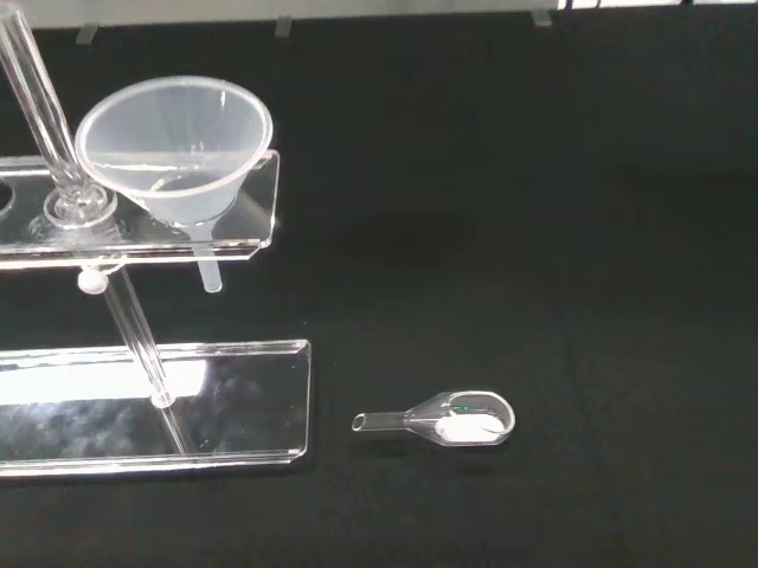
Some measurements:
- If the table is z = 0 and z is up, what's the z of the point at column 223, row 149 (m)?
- around 0.201 metres
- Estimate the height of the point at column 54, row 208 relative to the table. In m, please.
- around 0.182 metres
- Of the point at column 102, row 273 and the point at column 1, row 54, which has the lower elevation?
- the point at column 102, row 273
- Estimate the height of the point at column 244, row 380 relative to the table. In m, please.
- around 0.000 metres
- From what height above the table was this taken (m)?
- around 0.421 metres
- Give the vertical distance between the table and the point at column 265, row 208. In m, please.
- around 0.184 metres
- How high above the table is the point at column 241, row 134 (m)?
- around 0.210 metres
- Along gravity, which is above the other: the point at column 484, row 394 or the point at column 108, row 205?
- the point at column 108, row 205
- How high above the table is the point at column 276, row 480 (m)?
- around 0.000 metres
